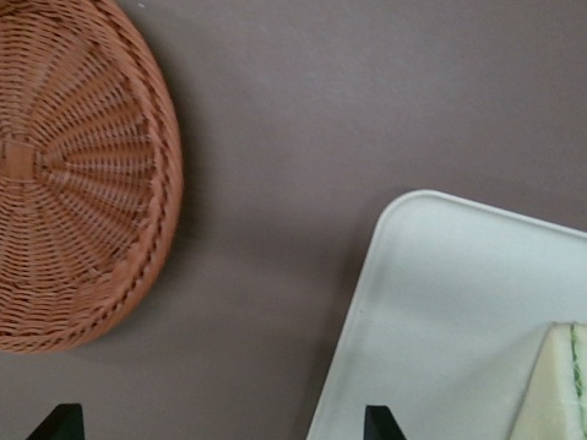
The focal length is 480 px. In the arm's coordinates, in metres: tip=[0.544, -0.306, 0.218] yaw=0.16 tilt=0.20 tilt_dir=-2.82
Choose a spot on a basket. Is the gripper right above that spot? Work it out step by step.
Basket: pixel (27, 182)
Where the gripper would land: (299, 272)
Offset right in the picture ≈ -0.215 m
Offset up in the picture ≈ 0.071 m
Picture right, in the arm's axes = (cos(yaw), sin(yaw)) = (cos(0.16), sin(0.16)) = (0.987, 0.159)
Picture up, in the arm's axes = (-sin(yaw), cos(yaw)) = (-0.159, 0.987)
Move = offset right · picture right + offset up · picture up = -0.215 · (0.987, 0.159) + 0.071 · (-0.159, 0.987) = (-0.223, 0.036) m
Target = tip + move = (0.544, -0.306) + (-0.223, 0.036) = (0.321, -0.270) m
Distance to move = √((-0.223)² + 0.036²) = 0.226 m
Lined up (within 0.02 m)? 0.226 ≥ 0.02, so no
